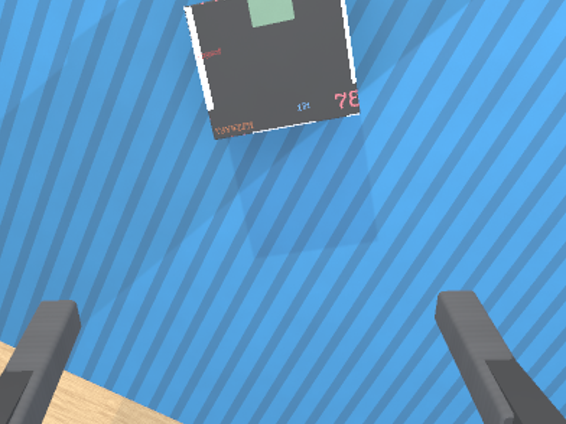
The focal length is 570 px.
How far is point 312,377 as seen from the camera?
18.58 inches

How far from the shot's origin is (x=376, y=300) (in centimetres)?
44.3

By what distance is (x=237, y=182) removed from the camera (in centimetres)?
41.4

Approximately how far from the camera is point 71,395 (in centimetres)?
149.6

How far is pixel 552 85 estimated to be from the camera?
1.241ft

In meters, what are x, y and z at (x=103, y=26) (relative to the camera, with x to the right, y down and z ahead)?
(-0.122, -0.126, 0.379)

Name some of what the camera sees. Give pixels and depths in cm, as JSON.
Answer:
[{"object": "box", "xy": [275, 56], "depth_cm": 33.1}]

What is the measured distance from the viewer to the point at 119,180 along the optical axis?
1.373 ft

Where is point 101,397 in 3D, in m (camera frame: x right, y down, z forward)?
(-0.486, 0.498, 1.491)

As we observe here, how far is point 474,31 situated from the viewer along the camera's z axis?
0.369m

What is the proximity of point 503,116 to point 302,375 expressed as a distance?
0.833ft

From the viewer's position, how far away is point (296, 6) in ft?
1.051

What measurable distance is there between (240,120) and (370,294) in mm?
180
